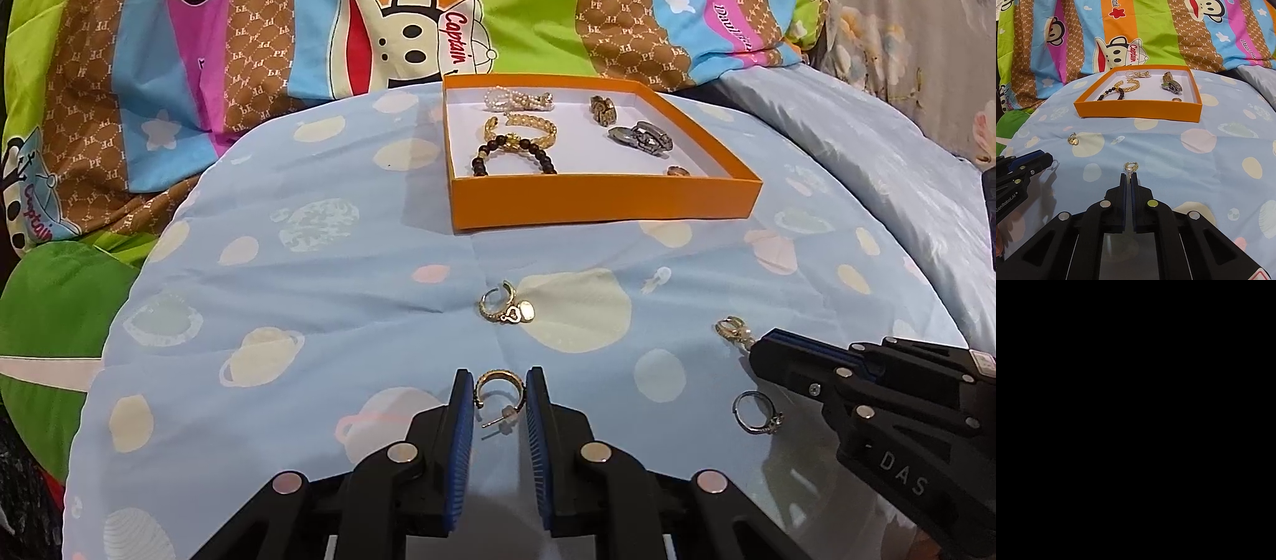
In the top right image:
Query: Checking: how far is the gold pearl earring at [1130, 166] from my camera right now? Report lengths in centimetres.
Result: 14.5 centimetres
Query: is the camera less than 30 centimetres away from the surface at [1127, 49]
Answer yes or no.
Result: no
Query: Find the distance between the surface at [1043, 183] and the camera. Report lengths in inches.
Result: 5.7 inches
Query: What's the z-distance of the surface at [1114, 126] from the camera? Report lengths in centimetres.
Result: 20.1 centimetres
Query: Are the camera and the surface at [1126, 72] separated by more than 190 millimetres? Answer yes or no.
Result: yes
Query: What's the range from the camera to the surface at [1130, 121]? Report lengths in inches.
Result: 7.9 inches
